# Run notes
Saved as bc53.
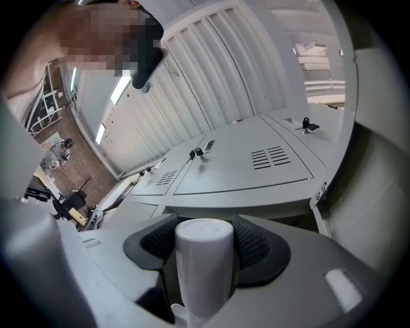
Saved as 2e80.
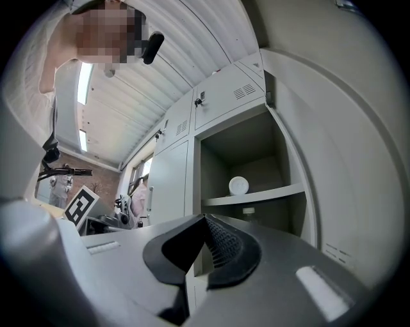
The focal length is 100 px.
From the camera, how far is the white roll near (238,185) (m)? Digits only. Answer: 0.25
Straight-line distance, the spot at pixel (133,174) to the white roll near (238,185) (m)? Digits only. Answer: 4.00
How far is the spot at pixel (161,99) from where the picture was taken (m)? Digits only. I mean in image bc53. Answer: 1.38
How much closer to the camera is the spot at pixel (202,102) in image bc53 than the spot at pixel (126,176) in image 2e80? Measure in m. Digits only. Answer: 1.62
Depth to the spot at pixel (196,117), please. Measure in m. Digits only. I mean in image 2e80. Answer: 0.37
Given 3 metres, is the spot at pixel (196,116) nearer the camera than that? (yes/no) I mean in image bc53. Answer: Yes
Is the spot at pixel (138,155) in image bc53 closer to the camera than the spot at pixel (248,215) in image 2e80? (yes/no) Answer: No
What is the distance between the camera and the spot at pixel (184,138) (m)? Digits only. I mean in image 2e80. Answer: 0.36
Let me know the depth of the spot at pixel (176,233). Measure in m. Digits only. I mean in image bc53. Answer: 0.07
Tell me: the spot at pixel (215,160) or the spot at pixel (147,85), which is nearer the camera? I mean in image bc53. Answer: spot at pixel (215,160)
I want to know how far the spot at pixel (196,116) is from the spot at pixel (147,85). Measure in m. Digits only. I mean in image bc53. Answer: 0.86
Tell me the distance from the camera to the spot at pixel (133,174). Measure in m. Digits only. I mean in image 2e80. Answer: 3.12
